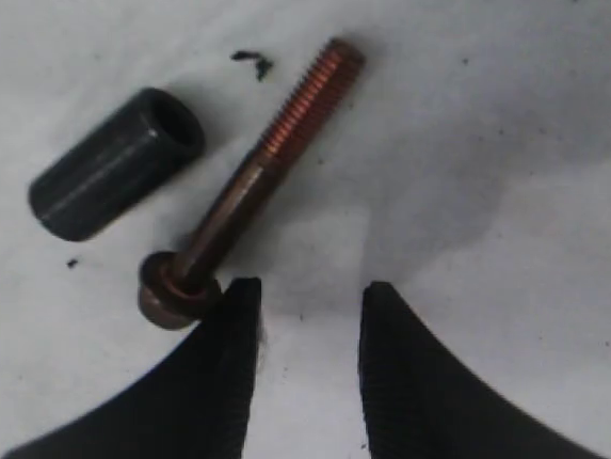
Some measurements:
Is the bolt located at (255, 175)'s pixel column index in the image higher than the sleeve located at (116, 163)'s? Format: JSON
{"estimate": "yes"}
Is the list [the bolt located at (255, 175), the sleeve located at (116, 163)] already sorted by image x from largest to smallest, with x growing rightward? Format: JSON
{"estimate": "yes"}
